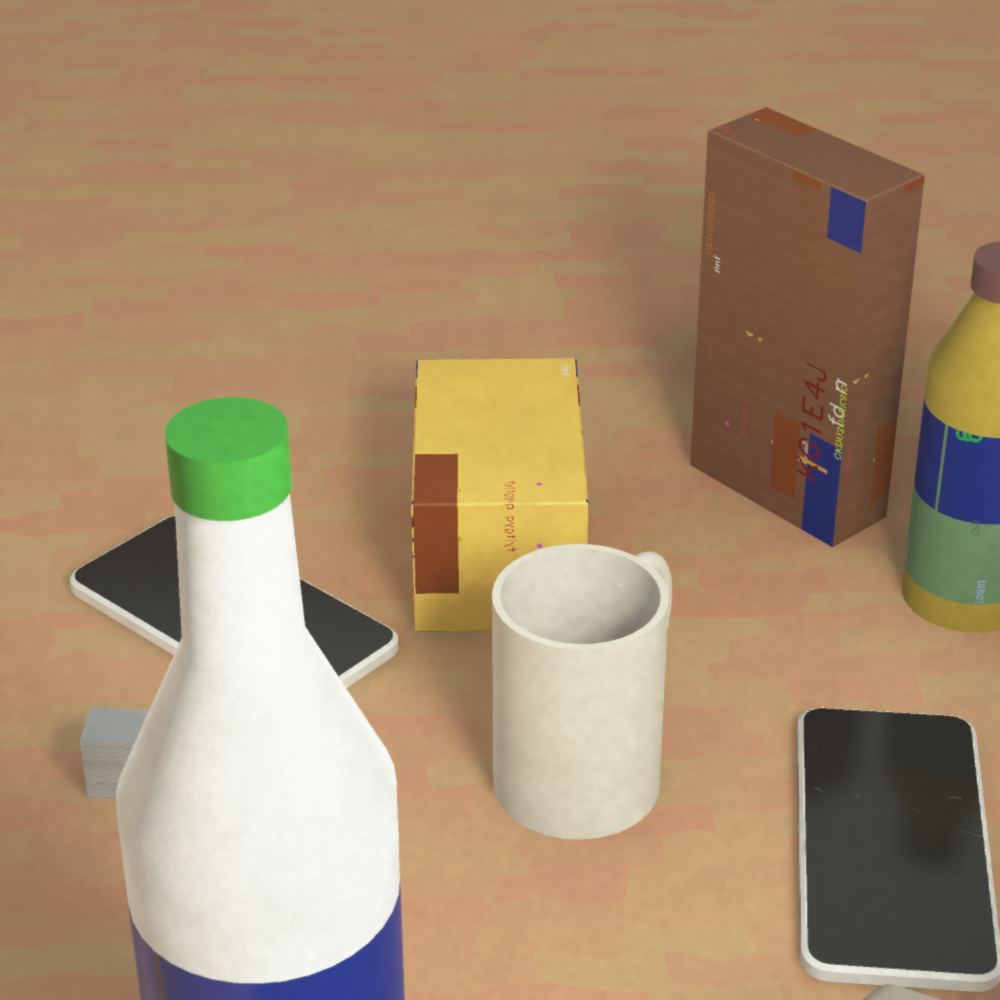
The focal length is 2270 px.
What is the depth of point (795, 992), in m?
0.805
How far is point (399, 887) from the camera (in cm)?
63.7
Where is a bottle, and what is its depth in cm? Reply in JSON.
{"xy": [254, 757], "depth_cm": 58.0}
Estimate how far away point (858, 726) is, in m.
0.914
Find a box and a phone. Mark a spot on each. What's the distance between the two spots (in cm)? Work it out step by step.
Box: pixel (491, 478), depth ≈ 95.7 cm
Phone: pixel (894, 852), depth ≈ 85.3 cm
Gap in the image plane ≈ 20.7 cm
Depth gap = 95.7 − 85.3 = 10.4 cm
Straight-line distance = √(gap in the image plane² + depth gap²) = √(20.7² + 10.4²) = 23.2 cm
